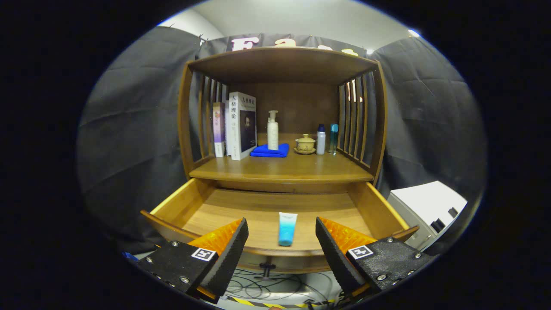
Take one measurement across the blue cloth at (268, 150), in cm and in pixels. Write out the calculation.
Physical span ≈ 13.8 cm
Endpoints: (252, 150), (288, 150)
Span in the image = 288 - 252 = 36 px
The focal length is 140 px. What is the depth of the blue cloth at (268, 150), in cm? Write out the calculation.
Depth = focal length · physical span / span in the image = 140 · 13.8 / 36 = 53.7 cm
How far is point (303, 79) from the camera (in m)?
0.495
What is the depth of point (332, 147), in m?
0.562
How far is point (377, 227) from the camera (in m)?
0.232
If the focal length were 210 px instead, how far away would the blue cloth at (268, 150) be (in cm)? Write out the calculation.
Depth = focal length · physical span / span in the image = 210 · 13.8 / 36 = 80.5 cm
